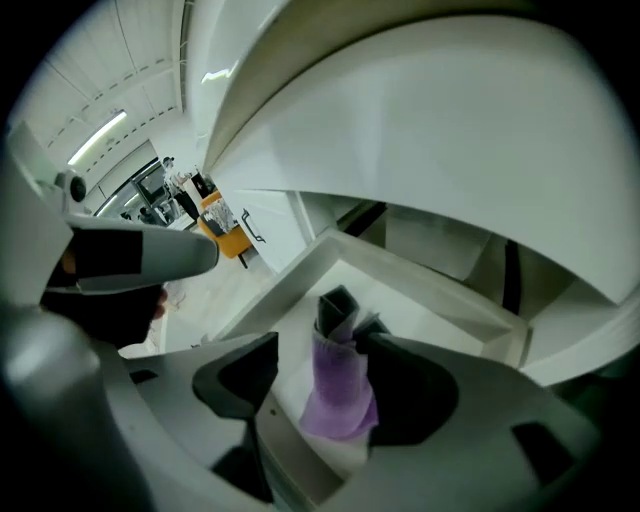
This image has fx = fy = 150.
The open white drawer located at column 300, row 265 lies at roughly 19.8 cm from the camera.
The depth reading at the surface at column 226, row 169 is 29.0 cm.
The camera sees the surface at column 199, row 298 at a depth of 112.9 cm.
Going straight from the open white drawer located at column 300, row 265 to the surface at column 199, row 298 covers 147.6 cm.
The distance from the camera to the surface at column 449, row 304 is 11.6 cm.
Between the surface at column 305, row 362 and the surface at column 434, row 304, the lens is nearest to the surface at column 434, row 304.
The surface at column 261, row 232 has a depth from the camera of 42.6 cm.
